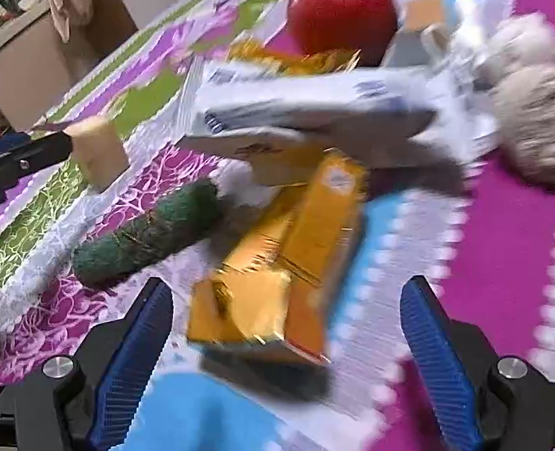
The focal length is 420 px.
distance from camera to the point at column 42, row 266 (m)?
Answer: 0.257 m
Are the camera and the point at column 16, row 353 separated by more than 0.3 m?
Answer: No
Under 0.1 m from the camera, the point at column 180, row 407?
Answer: No
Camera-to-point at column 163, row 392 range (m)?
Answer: 0.165 m
